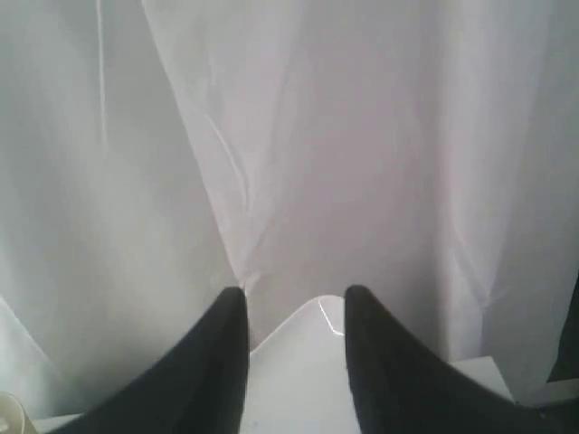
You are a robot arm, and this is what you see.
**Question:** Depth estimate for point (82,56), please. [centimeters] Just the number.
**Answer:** 36.2

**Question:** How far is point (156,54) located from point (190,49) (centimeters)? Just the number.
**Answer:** 2.9

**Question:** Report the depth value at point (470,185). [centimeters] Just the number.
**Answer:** 44.1

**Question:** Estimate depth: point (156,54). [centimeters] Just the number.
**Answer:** 36.7

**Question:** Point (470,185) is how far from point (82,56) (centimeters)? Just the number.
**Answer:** 36.8

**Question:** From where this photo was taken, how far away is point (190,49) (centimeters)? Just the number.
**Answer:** 36.6

